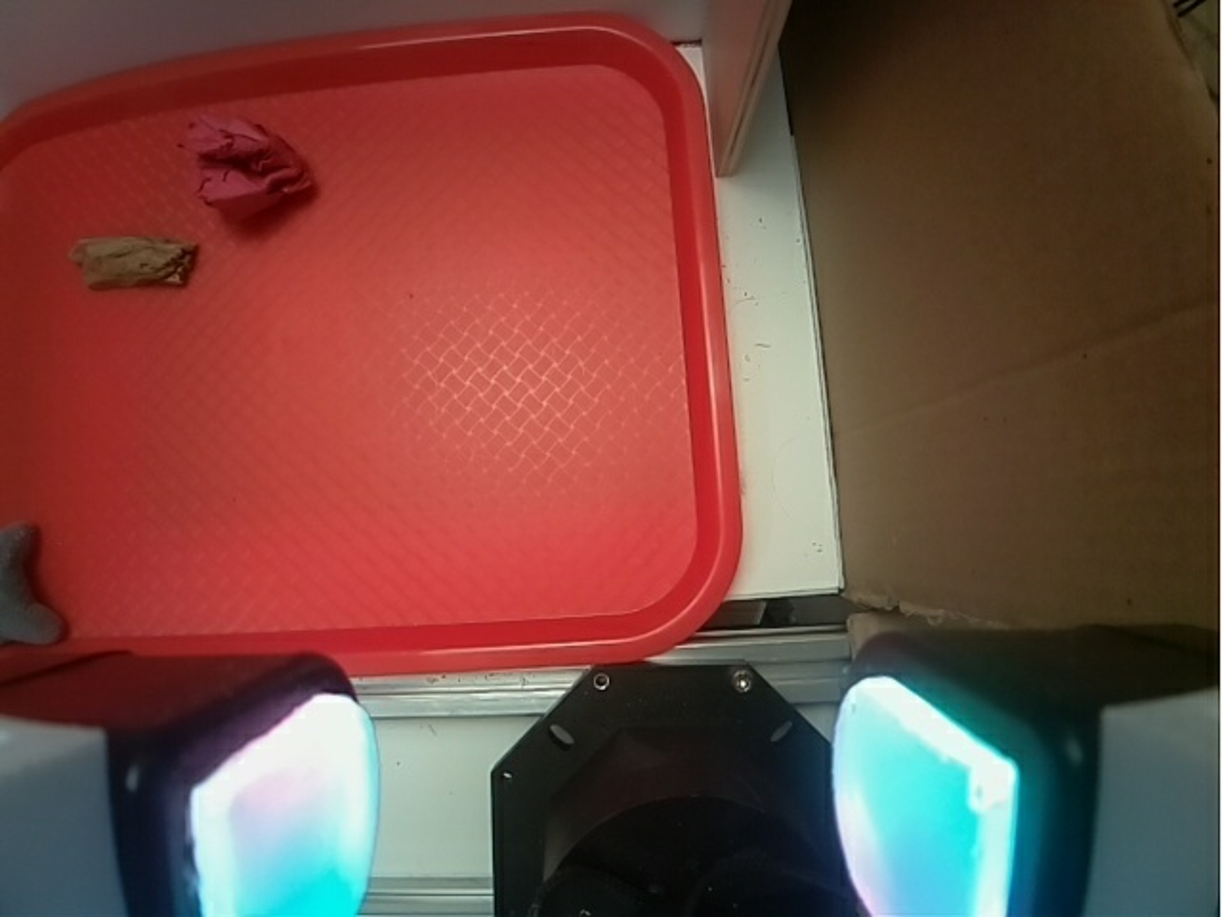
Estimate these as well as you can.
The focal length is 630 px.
Do you know how wide the wood chip @ <132, 260> is (centimeters)? Roughly is fine. around 3cm
Estimate depth: the wood chip @ <132, 260>. Give it in centimeters. Roughly is fine. around 33cm
